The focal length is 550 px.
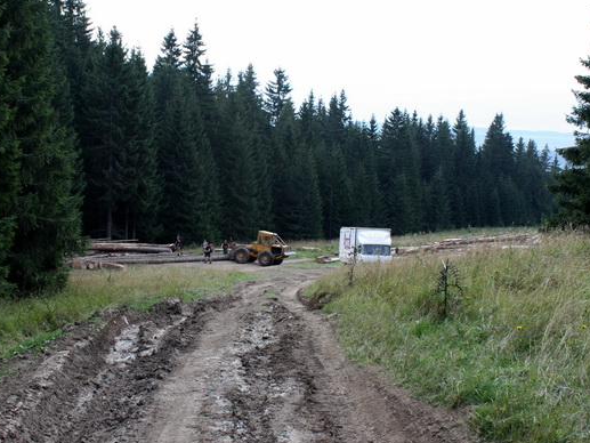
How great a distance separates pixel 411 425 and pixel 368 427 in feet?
1.41

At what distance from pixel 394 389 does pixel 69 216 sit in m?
12.3

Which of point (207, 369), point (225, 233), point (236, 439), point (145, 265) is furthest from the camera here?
point (225, 233)

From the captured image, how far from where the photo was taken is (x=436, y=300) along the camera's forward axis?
926cm

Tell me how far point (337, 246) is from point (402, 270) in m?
39.8

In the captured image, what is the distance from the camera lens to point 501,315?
7.83m

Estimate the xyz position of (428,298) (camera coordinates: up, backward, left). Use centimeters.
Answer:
(-130, -955, -222)

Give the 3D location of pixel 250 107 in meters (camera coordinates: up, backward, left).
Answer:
(15.68, -76.14, 6.31)

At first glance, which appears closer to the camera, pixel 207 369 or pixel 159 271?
pixel 207 369

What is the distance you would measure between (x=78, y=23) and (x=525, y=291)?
56.9 meters

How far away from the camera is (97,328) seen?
9.98 meters

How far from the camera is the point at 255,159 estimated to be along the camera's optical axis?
61537 millimetres

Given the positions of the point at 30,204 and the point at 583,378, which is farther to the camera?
the point at 30,204

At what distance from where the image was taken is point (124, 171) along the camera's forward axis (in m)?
41.8

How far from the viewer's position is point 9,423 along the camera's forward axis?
513 centimetres

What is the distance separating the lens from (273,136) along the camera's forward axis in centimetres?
7028

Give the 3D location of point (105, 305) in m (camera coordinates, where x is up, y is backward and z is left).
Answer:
(-1.99, -12.61, 4.48)

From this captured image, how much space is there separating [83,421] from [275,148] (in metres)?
62.5

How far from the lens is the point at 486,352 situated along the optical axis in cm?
686

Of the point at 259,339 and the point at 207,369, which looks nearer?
the point at 207,369

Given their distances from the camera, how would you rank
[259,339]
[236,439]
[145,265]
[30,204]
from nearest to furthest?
[236,439]
[259,339]
[30,204]
[145,265]

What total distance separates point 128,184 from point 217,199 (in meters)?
11.8

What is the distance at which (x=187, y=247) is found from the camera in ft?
151
